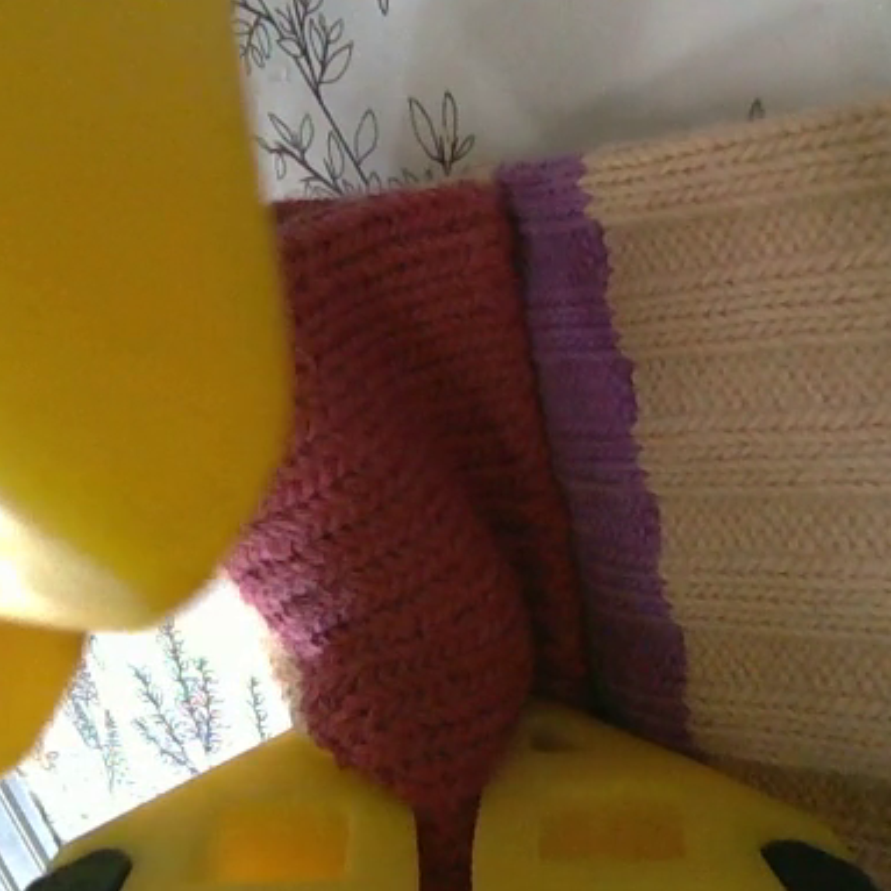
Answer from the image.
Estimate how far the maroon cuff at [403, 578] sits to the left or right of the gripper tips. Use cm. Answer in a sentence.
My estimate is 0.4 centimetres left.
